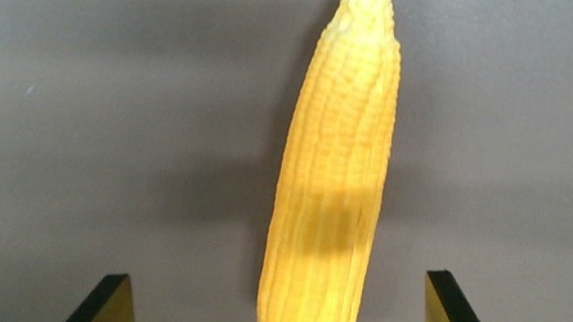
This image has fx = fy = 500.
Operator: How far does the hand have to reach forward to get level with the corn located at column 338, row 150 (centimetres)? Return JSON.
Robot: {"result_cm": 4.8}
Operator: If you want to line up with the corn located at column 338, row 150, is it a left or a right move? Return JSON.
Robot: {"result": "right"}
